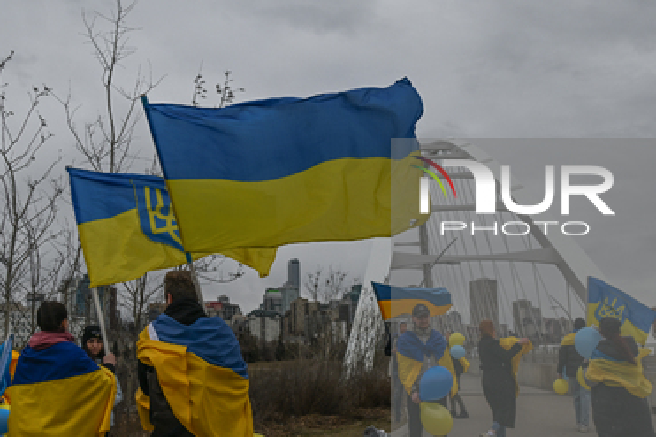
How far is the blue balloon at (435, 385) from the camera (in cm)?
589.5
